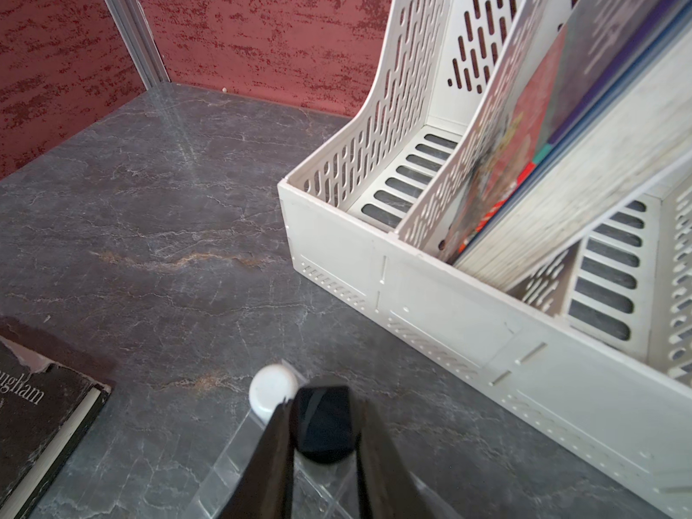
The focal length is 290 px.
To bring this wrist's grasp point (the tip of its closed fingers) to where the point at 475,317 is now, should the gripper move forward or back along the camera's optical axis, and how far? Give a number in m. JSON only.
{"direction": "forward", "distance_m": 0.059}

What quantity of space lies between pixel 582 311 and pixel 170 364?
30.5 centimetres

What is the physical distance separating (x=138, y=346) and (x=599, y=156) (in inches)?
11.36

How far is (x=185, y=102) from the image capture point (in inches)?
17.05

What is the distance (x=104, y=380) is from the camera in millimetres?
195

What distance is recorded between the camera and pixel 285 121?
396mm

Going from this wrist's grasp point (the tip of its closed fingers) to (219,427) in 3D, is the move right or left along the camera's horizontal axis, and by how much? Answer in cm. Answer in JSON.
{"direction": "left", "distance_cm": 7.4}

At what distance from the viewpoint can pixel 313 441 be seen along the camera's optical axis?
0.286 ft

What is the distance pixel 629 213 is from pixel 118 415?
44.4 centimetres

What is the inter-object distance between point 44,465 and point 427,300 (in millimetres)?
238

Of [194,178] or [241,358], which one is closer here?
[241,358]

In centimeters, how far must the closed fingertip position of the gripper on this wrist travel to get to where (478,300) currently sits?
9.1

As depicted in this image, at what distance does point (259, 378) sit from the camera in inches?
4.23

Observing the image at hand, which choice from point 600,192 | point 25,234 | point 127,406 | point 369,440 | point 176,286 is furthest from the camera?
point 25,234

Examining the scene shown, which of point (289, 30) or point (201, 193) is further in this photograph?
point (289, 30)

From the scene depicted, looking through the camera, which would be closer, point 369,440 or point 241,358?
point 369,440

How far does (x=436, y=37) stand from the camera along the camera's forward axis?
29.1 centimetres

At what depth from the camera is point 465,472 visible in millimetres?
175

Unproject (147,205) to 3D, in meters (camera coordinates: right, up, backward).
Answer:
(-0.218, 0.055, -0.300)

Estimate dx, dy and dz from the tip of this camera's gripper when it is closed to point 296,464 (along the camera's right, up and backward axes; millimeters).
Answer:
(-22, -63, -74)

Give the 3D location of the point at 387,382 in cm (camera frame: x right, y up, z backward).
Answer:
(2.7, -7.7, -20.2)

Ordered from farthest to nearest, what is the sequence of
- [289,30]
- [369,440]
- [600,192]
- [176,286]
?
1. [289,30]
2. [176,286]
3. [600,192]
4. [369,440]

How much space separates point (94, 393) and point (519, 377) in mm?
257

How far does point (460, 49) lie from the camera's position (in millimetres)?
308

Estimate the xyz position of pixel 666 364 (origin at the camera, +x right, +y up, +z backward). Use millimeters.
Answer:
(194, -60, -197)

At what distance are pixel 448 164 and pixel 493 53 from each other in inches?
7.20

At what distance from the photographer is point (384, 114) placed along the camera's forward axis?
0.267 metres
